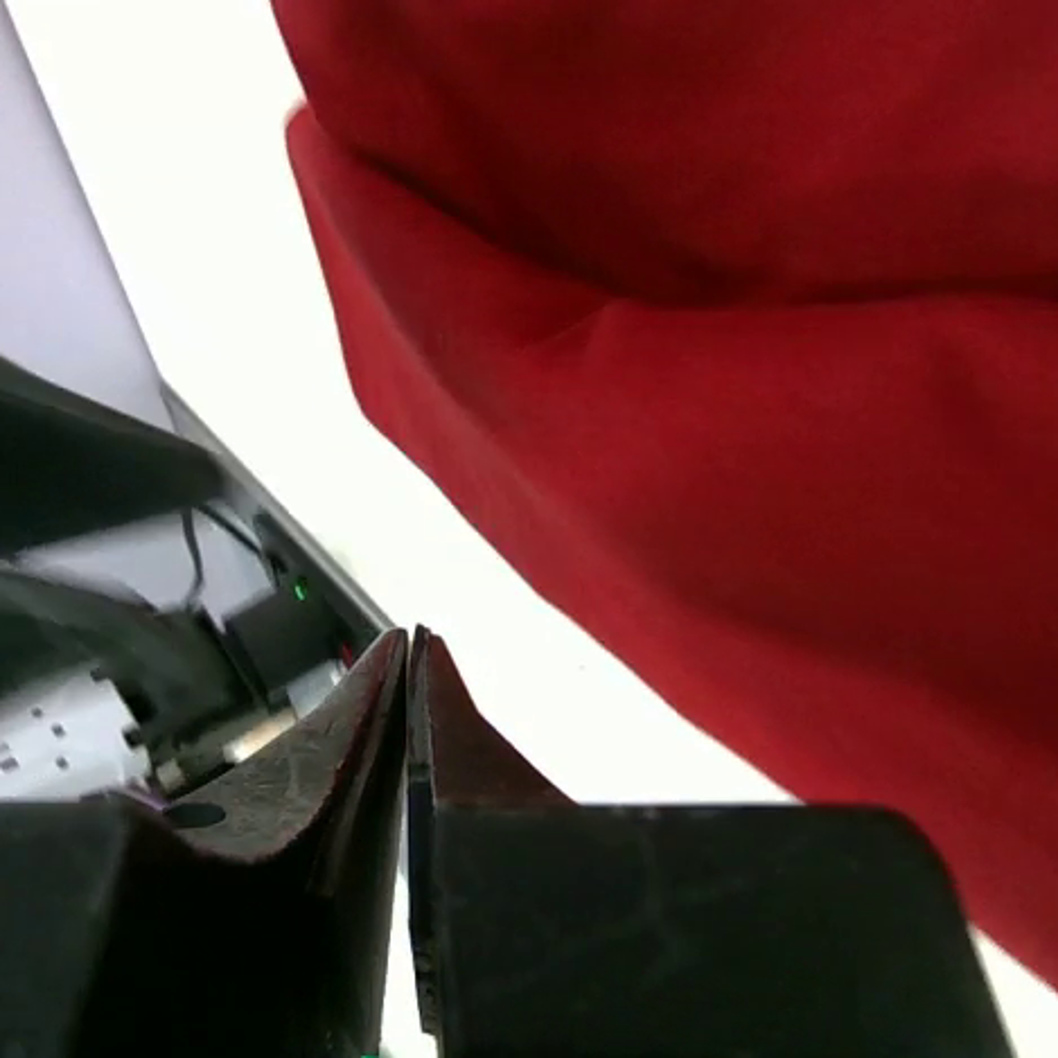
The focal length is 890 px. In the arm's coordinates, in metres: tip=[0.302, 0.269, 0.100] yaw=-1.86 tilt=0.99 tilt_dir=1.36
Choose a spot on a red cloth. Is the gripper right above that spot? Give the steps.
Red cloth: at (743, 303)
Spot straight below the gripper: (739, 458)
Error right in the picture ≈ -0.007 m
Error up in the picture ≈ 0.034 m
Picture right, in the arm's axes = (cos(yaw), sin(yaw)) = (cos(-1.86), sin(-1.86)) = (-0.285, -0.958)
Picture up, in the arm's axes = (-sin(yaw), cos(yaw)) = (0.958, -0.285)
Move = error right · picture right + error up · picture up = -0.007 · (-0.285, -0.958) + 0.034 · (0.958, -0.285) = (0.035, -0.003) m
Target = tip + move = (0.302, 0.269) + (0.035, -0.003) = (0.337, 0.266) m
Length of the move = √(0.035² + (-0.003)²) = 0.035 m
Lined up (within 0.02 m)? 0.035 ≥ 0.02, so no
